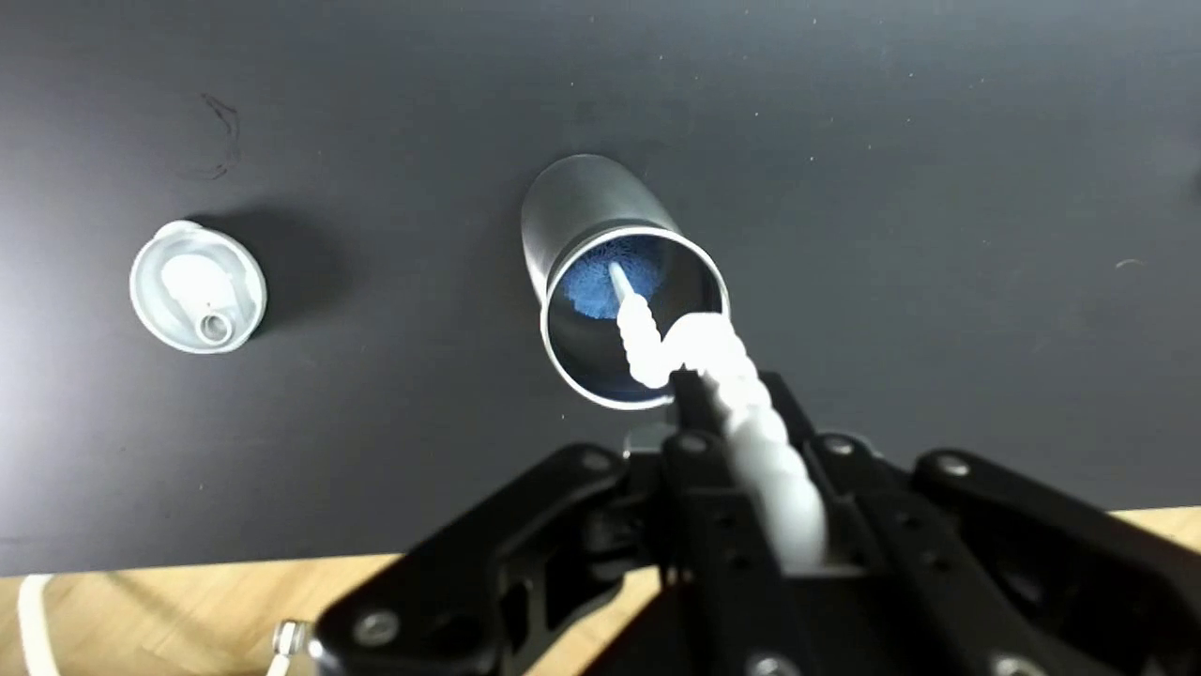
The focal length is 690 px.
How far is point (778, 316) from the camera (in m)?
0.58
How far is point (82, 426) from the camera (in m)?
0.53
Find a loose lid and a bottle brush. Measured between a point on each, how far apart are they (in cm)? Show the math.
Loose lid: at (199, 288), depth ≈ 49.3 cm
Bottle brush: at (722, 357), depth ≈ 16.6 cm
Gap in the image plane ≈ 32.1 cm
Depth gap = 49.3 − 16.6 = 32.7 cm
Straight-line distance = √(gap in the image plane² + depth gap²) = √(32.1² + 32.7²) = 45.8 cm
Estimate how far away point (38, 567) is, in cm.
57.0
